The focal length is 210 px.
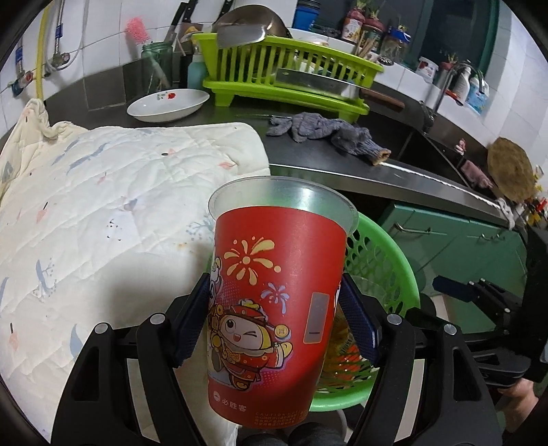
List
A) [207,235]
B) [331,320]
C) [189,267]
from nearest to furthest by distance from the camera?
[331,320] < [189,267] < [207,235]

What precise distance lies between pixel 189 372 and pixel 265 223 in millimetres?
129

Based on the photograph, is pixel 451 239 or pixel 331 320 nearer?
pixel 331 320

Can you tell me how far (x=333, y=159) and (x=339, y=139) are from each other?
49mm

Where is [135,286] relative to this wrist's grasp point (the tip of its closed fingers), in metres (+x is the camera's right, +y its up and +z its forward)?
(-0.116, -0.019, 0.011)

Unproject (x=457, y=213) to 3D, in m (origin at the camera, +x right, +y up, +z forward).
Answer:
(0.472, 0.022, 0.396)

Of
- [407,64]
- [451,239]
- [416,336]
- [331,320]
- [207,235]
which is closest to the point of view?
[416,336]

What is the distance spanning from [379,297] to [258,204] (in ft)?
0.93

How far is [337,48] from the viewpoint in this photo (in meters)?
0.52

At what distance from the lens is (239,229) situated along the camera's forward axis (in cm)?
9.3

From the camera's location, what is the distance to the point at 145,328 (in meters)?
0.07

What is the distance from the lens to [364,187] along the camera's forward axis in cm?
32.9

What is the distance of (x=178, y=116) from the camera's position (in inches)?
13.30

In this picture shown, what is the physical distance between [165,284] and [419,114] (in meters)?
0.98

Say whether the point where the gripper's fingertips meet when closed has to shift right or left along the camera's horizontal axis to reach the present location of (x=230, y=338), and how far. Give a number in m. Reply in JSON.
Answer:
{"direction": "left", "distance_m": 0.019}

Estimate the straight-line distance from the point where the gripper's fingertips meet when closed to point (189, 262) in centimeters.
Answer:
8.5

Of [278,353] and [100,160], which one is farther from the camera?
[100,160]

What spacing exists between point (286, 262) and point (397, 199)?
1.155 ft

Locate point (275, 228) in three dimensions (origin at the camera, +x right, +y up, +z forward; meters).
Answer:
(0.000, -0.003, 0.088)

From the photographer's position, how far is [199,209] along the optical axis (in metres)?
0.21

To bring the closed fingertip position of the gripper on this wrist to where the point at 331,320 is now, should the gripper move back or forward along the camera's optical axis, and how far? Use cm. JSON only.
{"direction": "back", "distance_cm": 3.9}

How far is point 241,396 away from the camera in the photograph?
2.66 inches

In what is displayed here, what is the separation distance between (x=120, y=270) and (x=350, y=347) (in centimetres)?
27.5

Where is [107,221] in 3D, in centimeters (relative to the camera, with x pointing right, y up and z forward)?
(-17.8, 0.0, 17.1)

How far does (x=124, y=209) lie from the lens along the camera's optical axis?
0.18 m

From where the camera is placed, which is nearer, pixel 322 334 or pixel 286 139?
pixel 322 334

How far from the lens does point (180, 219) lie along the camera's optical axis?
19.2 centimetres
